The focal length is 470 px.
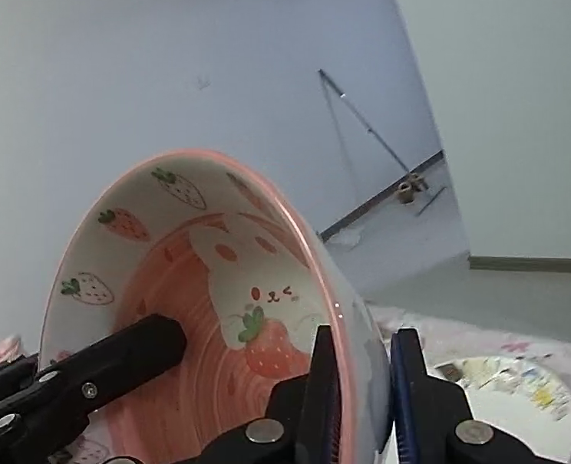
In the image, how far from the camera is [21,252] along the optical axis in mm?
2098

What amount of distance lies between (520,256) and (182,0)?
2.304 metres

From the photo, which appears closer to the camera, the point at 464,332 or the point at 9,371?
the point at 9,371

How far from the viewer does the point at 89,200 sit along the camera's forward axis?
2.298 meters

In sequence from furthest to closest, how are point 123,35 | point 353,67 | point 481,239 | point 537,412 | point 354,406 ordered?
1. point 353,67
2. point 123,35
3. point 481,239
4. point 537,412
5. point 354,406

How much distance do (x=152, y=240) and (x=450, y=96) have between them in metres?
1.868

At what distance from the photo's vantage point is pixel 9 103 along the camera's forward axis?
6.609 feet

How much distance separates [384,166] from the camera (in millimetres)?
3481

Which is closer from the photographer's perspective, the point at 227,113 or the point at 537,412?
the point at 537,412

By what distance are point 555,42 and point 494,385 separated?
1438 millimetres

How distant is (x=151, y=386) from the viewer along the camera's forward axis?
15.5 cm

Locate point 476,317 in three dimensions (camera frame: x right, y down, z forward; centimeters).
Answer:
(73.9, 34.4, 172.2)

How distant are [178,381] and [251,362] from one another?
2.9 cm

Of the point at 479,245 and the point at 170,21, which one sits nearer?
the point at 479,245

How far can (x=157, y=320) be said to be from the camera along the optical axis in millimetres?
155

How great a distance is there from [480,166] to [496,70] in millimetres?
431

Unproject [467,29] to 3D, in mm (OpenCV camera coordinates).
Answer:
(671, -777, 1581)

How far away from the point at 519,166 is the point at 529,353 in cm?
148.1

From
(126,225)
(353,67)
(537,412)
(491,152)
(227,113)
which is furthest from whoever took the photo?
(353,67)

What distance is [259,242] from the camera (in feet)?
0.467

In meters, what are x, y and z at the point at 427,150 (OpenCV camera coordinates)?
(1.157, -0.673, 3.723)

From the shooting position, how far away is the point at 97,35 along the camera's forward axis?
2.248m

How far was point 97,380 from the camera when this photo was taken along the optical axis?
136 mm
